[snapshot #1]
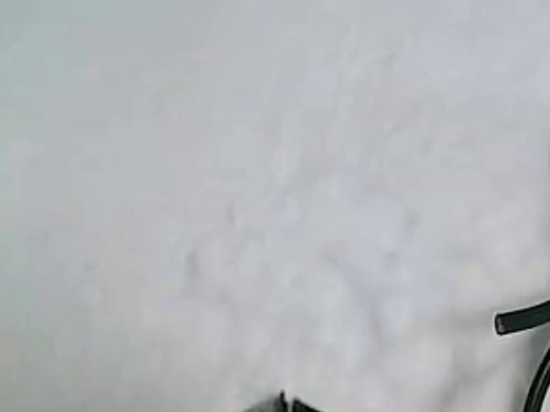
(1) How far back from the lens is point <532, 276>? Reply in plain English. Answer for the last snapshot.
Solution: About 212 mm from the camera.
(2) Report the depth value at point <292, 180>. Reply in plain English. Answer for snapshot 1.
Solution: About 239 mm.
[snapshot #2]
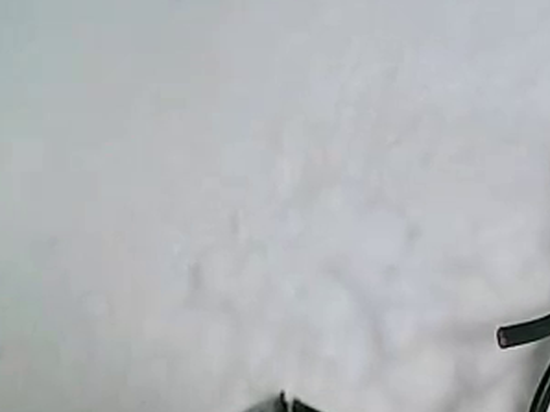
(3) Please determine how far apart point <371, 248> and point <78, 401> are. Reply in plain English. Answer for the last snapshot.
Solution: Around 87 mm.
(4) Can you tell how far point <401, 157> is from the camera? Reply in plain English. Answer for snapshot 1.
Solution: Estimated at 237 mm.
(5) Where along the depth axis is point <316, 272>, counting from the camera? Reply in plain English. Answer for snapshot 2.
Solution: It's 225 mm away.
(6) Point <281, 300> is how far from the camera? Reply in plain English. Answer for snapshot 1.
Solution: 220 mm from the camera.
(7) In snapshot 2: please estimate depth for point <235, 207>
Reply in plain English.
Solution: 241 mm.
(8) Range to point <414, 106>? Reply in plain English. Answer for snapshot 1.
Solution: 246 mm, roughly.
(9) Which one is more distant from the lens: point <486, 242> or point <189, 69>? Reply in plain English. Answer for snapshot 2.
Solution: The farther one is point <189, 69>.
